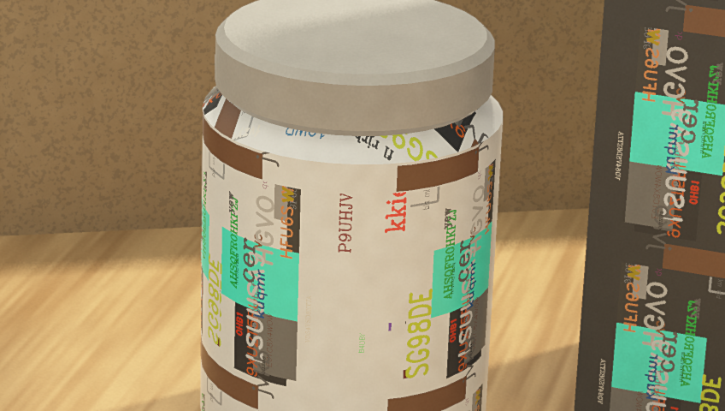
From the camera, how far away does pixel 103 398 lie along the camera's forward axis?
63.7 cm

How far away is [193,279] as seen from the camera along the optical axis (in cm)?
70.7

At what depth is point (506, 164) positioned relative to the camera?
75.4 centimetres

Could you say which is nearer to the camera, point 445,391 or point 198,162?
point 445,391

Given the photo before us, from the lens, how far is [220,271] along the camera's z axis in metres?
0.588

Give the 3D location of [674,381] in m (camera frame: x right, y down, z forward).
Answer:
(0.078, 0.044, 0.612)

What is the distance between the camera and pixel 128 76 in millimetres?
719

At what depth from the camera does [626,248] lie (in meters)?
0.604

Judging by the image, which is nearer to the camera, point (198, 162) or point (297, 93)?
point (297, 93)

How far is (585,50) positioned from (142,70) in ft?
0.441

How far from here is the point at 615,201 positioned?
600mm

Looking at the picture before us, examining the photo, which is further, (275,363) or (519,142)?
(519,142)

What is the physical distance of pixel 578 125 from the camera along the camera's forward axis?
75.4 cm

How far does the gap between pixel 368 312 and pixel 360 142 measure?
4.1cm

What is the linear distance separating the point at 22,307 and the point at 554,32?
181 mm

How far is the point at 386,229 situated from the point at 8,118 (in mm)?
188

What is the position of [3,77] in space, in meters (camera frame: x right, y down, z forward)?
(-0.104, -0.037, 0.712)
